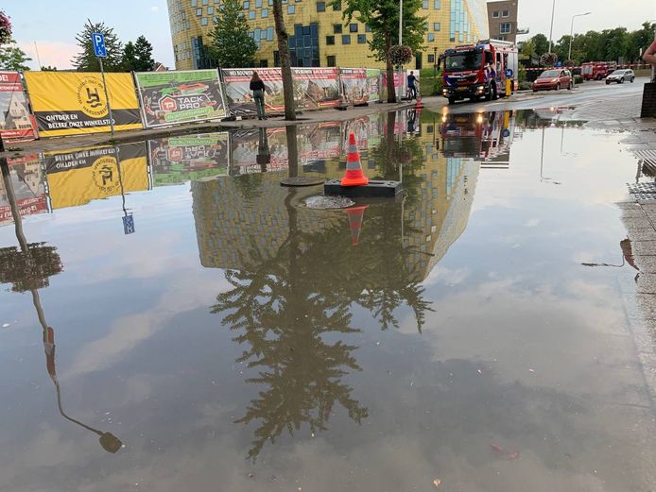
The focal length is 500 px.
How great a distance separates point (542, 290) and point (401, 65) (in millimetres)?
33548

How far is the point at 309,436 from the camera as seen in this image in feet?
8.75

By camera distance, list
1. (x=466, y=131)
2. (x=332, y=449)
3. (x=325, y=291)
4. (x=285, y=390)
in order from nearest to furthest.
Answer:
1. (x=332, y=449)
2. (x=285, y=390)
3. (x=325, y=291)
4. (x=466, y=131)

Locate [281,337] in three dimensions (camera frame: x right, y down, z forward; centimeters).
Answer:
(-35, 68, 373)

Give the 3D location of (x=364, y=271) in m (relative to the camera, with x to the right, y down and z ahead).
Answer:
(0.35, 0.25, 4.88)

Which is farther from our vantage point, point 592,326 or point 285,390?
point 592,326

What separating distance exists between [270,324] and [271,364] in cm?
62

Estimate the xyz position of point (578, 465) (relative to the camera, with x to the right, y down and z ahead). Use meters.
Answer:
(1.19, 1.04, 2.38)

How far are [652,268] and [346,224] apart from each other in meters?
3.39

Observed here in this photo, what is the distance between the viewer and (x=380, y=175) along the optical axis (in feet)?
32.1

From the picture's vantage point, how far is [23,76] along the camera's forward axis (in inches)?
646

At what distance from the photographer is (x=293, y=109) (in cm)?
2259

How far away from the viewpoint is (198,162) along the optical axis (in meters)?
12.4

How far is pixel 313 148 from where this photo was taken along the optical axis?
14.2 metres

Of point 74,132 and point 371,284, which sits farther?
point 74,132

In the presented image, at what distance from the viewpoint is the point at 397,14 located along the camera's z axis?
34.7 m

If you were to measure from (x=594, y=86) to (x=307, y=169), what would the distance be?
5523 centimetres

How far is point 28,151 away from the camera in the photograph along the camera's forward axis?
15.0 metres

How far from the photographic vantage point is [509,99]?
3428cm

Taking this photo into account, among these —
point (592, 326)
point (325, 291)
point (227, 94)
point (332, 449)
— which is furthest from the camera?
point (227, 94)

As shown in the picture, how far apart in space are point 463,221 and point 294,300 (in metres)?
3.06

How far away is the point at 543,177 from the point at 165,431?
829 centimetres
